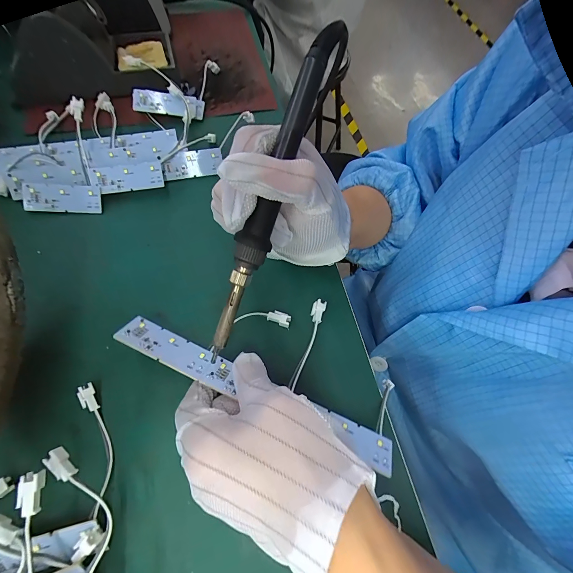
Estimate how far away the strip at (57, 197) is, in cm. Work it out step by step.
Edge pixels: (22, 197), (101, 200)
True size across the line of sight: about 7.3 cm
Apparent size = sqrt((101 - 22)^2 + (200 - 197)^2) = 79 px
Focal length: about 300 px
Depth = focal length * true size / apparent size = 300 * 7.3 / 79 = 27.7 cm
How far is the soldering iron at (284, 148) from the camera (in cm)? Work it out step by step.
Edge pixels: (347, 27), (213, 347)
True size across the line of sight: about 20.3 cm
Apparent size = sqrt((347 - 213)^2 + (347 - 27)^2) = 347 px
Depth = focal length * true size / apparent size = 300 * 20.3 / 347 = 17.6 cm
